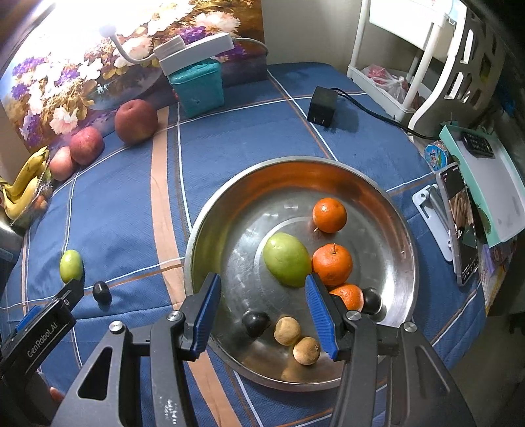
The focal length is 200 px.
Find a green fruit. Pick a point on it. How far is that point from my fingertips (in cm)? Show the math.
Where the fingertips would meet: at (263, 281), depth ≈ 12.9 cm
Green fruit: at (287, 258), depth ≈ 16.8 cm
Ahead = object depth - fingertip depth = 16.8 - 12.9 = 3.9 cm
Right of the fingertips ≈ 2.1 cm
Down from the fingertips ≈ -0.9 cm
Total distance = √(ahead² + right² + down²) = √(3.9² + 2.1² + (-0.9)²) = 4.5 cm
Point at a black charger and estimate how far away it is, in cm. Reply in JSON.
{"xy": [321, 110], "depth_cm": 25.1}
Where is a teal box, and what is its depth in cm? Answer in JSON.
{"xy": [197, 85], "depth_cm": 24.1}
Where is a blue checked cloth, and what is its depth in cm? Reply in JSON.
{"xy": [128, 211], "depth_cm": 22.6}
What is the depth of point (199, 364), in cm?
16.3
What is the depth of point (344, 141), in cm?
26.4
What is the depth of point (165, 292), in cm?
19.1
